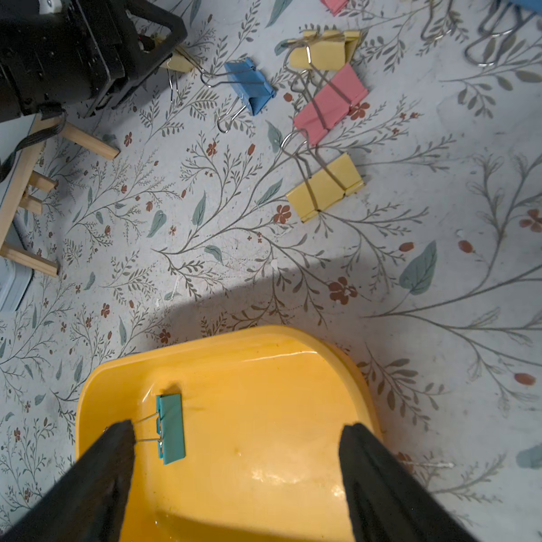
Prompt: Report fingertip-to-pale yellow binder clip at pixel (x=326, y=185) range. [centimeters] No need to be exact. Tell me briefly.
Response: Approximately 17 cm.

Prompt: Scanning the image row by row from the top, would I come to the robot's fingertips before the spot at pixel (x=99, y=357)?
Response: No.

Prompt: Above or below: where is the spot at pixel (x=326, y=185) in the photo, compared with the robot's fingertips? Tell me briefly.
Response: In the photo, the spot at pixel (x=326, y=185) is above the robot's fingertips.

